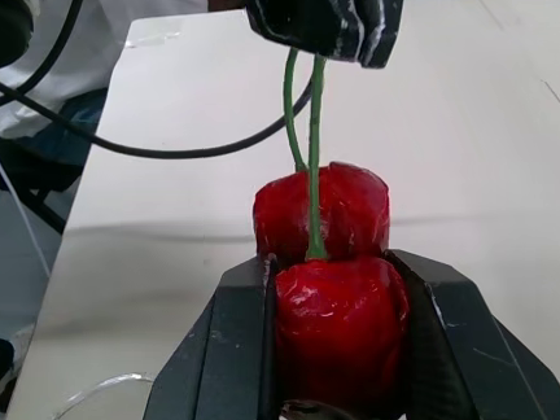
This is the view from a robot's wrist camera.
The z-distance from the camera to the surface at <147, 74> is 0.51 m.
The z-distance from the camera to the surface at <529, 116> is 0.41 m.
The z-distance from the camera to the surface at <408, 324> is 0.08 m.
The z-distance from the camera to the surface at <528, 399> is 0.06 m.
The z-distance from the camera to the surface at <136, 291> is 0.31 m.
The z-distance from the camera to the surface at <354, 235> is 0.09 m.
